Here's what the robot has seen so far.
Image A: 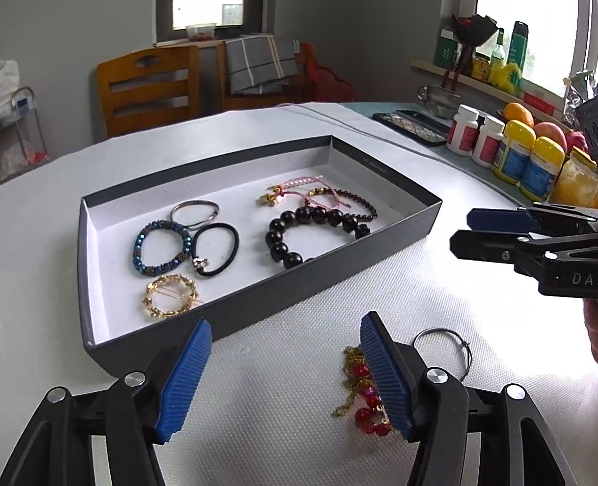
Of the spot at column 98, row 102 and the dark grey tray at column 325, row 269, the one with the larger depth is the spot at column 98, row 102.
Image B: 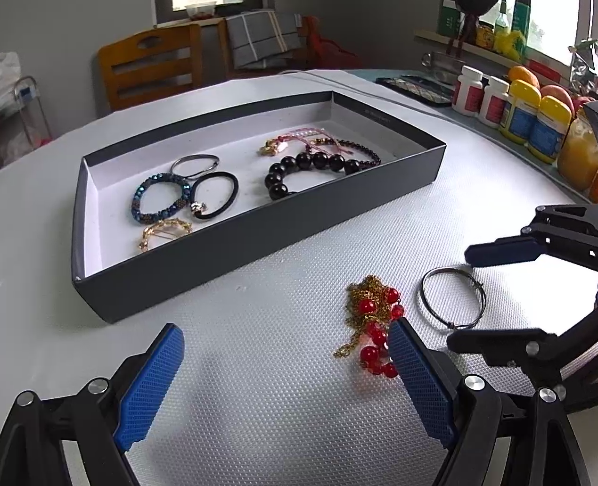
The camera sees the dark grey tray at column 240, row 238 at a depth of 15.8 cm.
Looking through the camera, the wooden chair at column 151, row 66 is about 86.4 cm away.
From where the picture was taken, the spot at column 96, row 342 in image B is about 13.0 cm away.
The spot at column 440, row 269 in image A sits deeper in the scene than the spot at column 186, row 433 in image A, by 11.3 cm.
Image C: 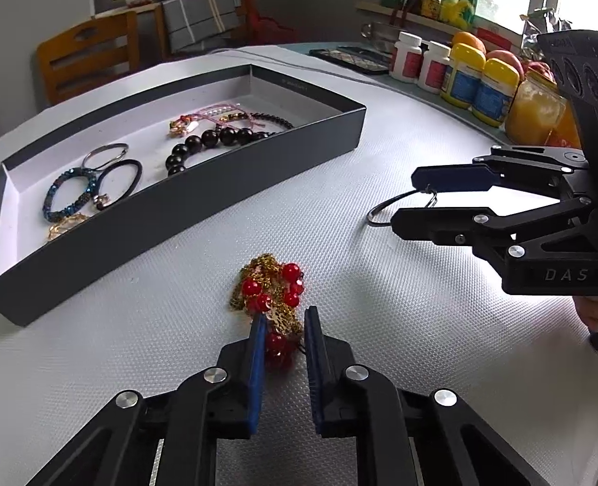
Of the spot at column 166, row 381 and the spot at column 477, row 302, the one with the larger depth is the spot at column 477, row 302.
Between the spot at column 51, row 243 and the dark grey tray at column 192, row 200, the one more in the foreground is the spot at column 51, row 243.
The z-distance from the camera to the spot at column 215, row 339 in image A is 16.8 cm.
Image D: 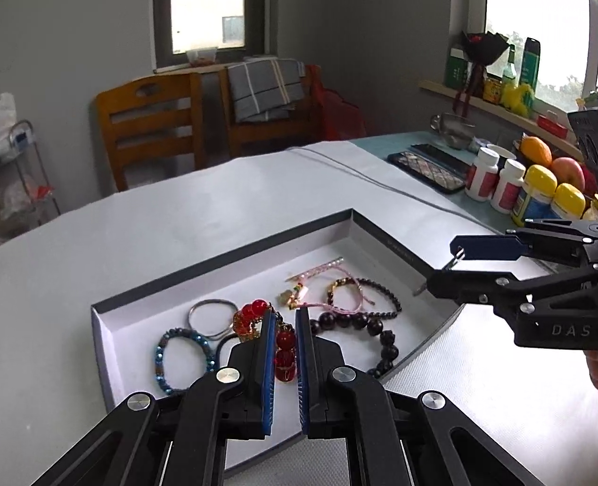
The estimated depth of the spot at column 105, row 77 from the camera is 78.0 cm.
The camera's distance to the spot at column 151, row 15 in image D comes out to 75.2 cm.
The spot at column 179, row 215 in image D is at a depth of 38.0 cm.
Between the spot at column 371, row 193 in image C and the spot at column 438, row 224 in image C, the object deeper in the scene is the spot at column 371, row 193 in image C.
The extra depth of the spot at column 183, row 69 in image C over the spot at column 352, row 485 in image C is 32.4 cm.
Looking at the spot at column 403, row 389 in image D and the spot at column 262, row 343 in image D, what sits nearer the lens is the spot at column 262, row 343 in image D.
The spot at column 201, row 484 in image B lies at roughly 8.7 cm from the camera.
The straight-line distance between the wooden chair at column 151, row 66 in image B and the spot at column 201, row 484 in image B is 122.6 cm.
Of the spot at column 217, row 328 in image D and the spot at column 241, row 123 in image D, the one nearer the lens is the spot at column 217, row 328 in image D.
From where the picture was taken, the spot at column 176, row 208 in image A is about 26.5 cm away.
